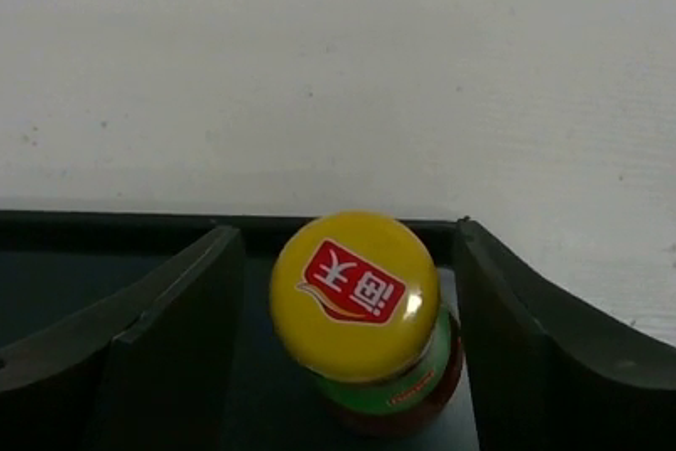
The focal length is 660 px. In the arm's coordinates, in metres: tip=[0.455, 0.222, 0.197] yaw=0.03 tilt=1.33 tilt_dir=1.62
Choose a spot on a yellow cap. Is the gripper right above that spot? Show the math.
Yellow cap: pixel (353, 297)
Going straight down, the gripper lands at: (347, 239)
Offset right in the picture ≈ 0.003 m
Offset up in the picture ≈ -0.017 m
Picture right, in the arm's axes = (cos(yaw), sin(yaw)) = (cos(0.03), sin(0.03)) = (1.000, 0.030)
Picture up, in the arm's axes = (-sin(yaw), cos(yaw)) = (-0.030, 1.000)
Move = offset right × picture right + offset up × picture up = 0.003 × (1.000, 0.030) + (-0.017) × (-0.030, 1.000) = (0.004, -0.017) m
Goal = tip + move = (0.455, 0.222) + (0.004, -0.017) = (0.459, 0.205) m
Length of the move = √(0.004² + (-0.017)²) = 0.017 m
Lined up (within 0.02 m)? 0.017 < 0.02, so yes
